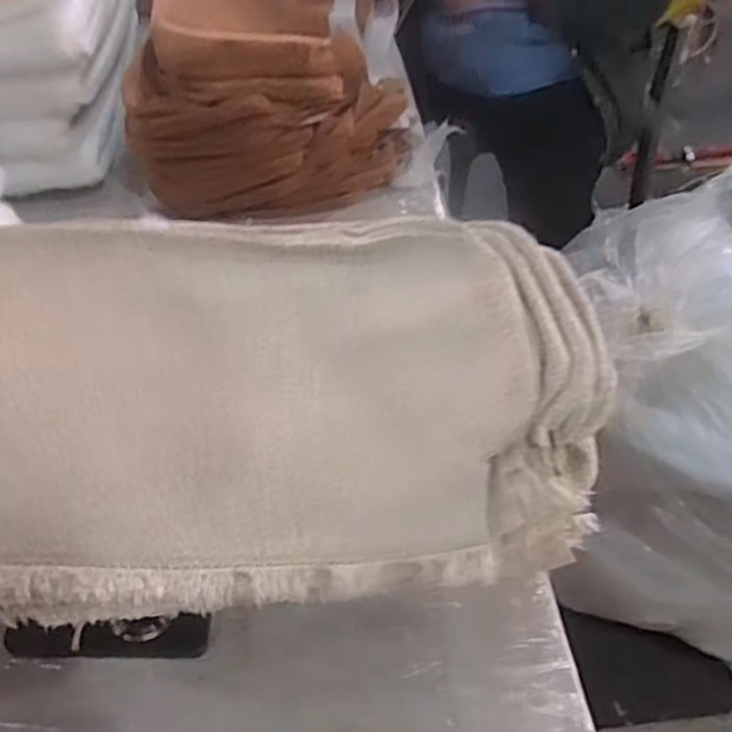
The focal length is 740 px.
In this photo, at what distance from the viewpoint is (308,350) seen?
0.540 metres

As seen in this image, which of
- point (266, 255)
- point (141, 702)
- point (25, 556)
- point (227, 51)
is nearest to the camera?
point (25, 556)

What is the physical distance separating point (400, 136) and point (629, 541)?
68.0 cm

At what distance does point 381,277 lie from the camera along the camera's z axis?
581 mm

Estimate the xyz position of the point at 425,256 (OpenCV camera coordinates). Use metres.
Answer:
(0.043, -0.083, 0.591)

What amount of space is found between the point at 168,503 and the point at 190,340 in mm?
128

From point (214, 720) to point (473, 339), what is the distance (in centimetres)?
32.4

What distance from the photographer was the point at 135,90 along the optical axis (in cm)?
83.8

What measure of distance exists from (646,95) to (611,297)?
664 millimetres

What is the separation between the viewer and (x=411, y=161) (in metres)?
0.964

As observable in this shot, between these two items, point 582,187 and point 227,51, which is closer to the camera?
point 227,51

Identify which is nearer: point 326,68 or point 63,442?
point 63,442

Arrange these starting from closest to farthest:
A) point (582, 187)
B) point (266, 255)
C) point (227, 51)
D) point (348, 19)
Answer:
point (266, 255) → point (227, 51) → point (348, 19) → point (582, 187)

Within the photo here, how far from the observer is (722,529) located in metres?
1.057

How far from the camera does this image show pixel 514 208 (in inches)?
61.26

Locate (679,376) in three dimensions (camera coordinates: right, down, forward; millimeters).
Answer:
(407, 17, 1038)

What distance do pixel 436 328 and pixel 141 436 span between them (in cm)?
22.0

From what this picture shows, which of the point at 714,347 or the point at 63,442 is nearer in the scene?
the point at 63,442

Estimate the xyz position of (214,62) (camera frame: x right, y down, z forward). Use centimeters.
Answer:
(-16.5, -32.3, 80.7)

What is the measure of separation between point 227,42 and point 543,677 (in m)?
0.681

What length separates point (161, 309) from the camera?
0.551m

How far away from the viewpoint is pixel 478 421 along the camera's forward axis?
0.492 meters

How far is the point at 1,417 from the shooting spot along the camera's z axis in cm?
47.6
